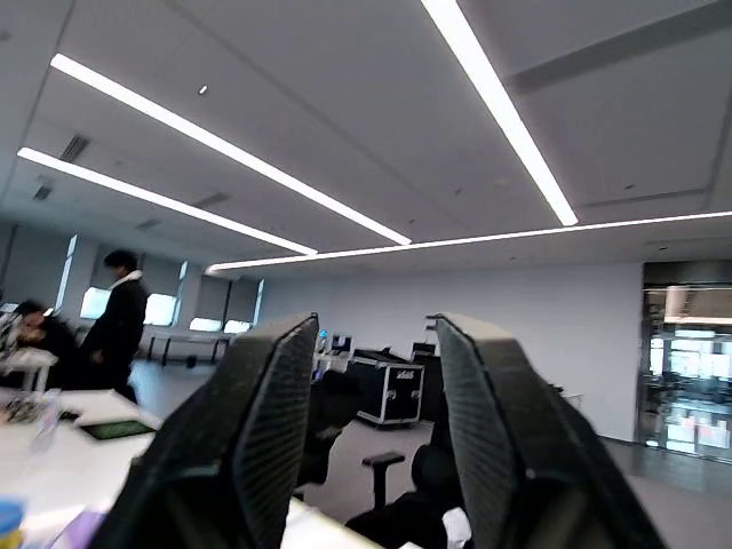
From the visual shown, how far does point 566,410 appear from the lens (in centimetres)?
5.8

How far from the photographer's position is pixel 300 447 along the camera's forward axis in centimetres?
8.0

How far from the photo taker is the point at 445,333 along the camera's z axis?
0.084m

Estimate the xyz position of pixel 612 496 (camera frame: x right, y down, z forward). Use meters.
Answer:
(0.032, 0.026, 0.046)

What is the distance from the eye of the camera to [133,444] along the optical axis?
107.2cm

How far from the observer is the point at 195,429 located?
5.4 centimetres

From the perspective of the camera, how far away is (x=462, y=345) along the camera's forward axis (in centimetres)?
7.3

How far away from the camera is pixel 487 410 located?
2.41 inches

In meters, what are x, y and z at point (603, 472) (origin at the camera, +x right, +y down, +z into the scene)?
(0.032, 0.025, 0.049)

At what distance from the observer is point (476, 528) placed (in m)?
0.069

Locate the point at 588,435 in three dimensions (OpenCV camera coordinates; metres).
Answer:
(0.034, 0.021, 0.055)

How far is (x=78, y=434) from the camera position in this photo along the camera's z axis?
1.113 metres
